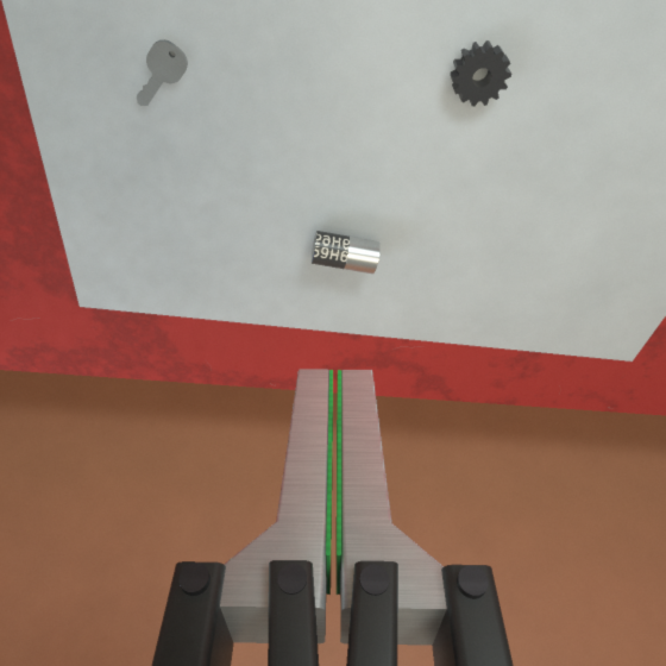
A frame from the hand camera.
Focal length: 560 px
**The surface at 189,303 is how far from the camera in meters?**
Its depth is about 0.495 m.

**Estimate the camera's range to the key @ 162,69. I need it in meters.**
Its depth is about 0.354 m.

**Farther one, the gear @ 475,63 or the surface at 246,263?**
The surface at 246,263 is the farther one.

**How far does the camera sit from the battery @ 345,252 in meters?**
Maybe 0.426 m.

